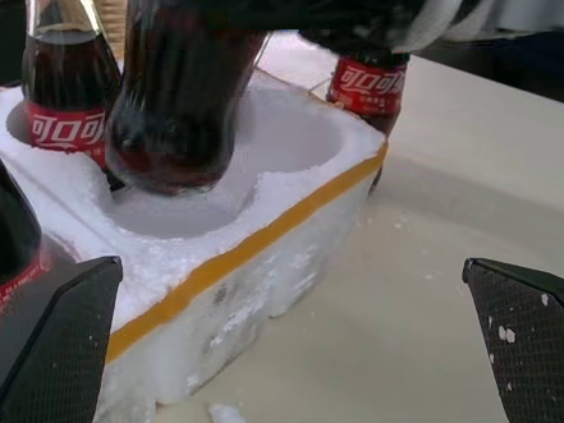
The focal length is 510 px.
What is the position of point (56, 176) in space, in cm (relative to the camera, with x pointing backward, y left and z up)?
(-21.8, 10.0, 1.5)

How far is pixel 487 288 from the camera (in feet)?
0.314

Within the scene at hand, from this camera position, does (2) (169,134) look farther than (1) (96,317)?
Yes

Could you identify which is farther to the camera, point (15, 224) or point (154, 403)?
point (154, 403)

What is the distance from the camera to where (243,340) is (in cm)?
26.0

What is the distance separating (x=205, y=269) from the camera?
188mm

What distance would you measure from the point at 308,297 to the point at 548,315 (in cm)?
23.9

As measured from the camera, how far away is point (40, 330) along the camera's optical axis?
0.213 ft

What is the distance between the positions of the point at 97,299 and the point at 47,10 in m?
0.185

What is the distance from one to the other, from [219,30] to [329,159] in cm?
12.2

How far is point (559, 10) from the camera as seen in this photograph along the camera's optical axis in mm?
217

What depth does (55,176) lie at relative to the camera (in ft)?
0.715

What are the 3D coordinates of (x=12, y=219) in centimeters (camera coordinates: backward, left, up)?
(-15.2, 8.4, -0.2)

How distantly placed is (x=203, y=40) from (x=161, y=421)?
173 millimetres

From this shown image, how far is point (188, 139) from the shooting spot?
19.5cm

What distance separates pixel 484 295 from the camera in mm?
97

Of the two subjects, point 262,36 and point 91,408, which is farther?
point 262,36
